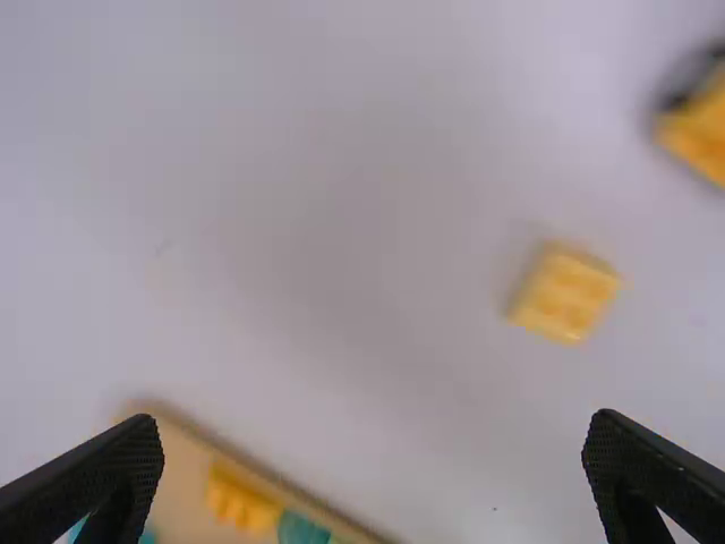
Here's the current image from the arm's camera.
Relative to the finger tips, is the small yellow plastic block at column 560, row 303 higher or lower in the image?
higher
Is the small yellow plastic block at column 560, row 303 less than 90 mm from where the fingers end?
no
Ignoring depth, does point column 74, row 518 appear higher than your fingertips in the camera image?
no
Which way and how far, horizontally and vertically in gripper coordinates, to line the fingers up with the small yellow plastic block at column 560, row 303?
87 mm to the right and 28 mm down
